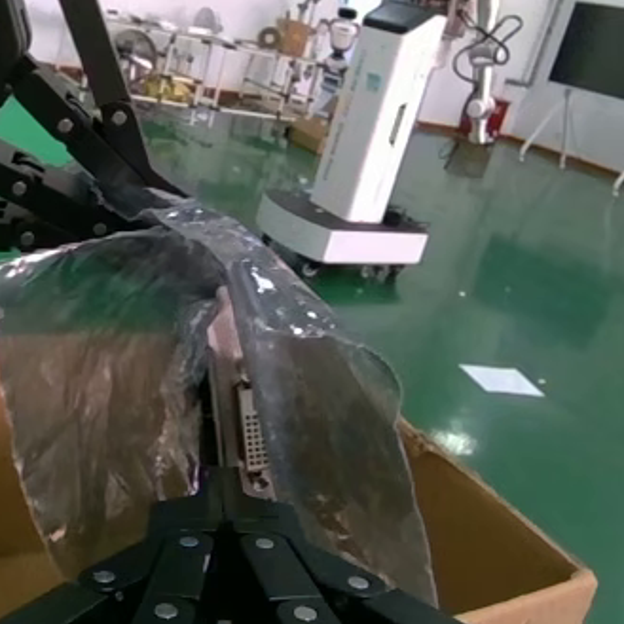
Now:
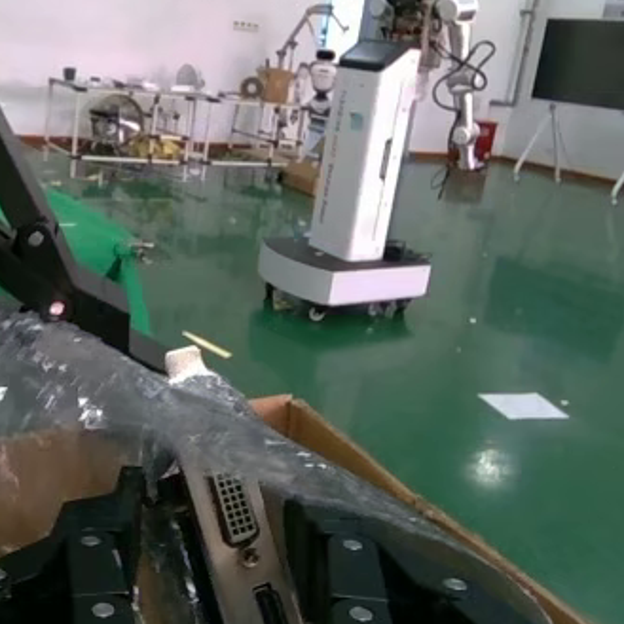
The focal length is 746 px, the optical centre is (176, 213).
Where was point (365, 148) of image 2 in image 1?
[378, 111]
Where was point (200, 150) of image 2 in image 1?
[210, 96]
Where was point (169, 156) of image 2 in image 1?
[179, 98]
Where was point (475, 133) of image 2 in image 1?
[489, 108]
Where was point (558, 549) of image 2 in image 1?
hidden
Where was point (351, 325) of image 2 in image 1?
[343, 284]
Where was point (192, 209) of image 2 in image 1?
[196, 154]
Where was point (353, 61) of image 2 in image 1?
[377, 21]
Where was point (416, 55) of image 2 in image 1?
[441, 22]
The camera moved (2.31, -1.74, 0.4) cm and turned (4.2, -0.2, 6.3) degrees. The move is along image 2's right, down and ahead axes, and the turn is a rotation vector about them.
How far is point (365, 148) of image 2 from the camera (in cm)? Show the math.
In image 1: (378, 111)
Lens distortion: small
With the camera's turn undone = (378, 111) rotated by (-4.2, 0.2, -6.3) degrees = (370, 145)
Disparity in x = 370 - 365 = 5 px, too small to triangulate
Depth ~ 319.5 cm
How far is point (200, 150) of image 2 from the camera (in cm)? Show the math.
In image 1: (210, 96)
Lens distortion: small
With the camera's turn undone = (210, 96) rotated by (-4.2, 0.2, -6.3) degrees = (202, 148)
Disparity in x = 202 - 200 = 2 px, too small to triangulate
Depth ~ 655.7 cm
